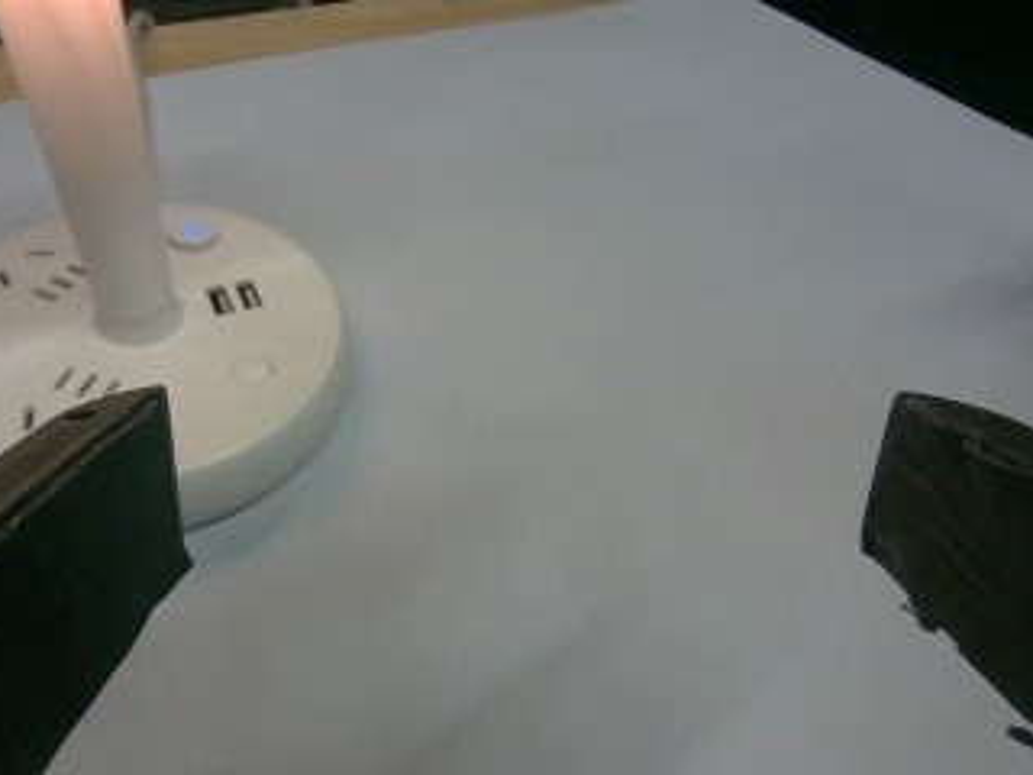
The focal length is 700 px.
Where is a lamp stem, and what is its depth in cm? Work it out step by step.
Location: (104, 159)
Edge pixels: (54, 175), (151, 140)
Size in the image = √((151 − 54)² + (175 − 140)²) = 103 px
Real size ≈ 2.2 cm
Distance from the camera = focal length × real size / size in the image = 700 × 2.2 / 103 = 15.0 cm
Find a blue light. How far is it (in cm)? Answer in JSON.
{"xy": [188, 230], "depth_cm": 22.6}
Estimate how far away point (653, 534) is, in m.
0.215
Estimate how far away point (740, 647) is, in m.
0.195
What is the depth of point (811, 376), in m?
0.274
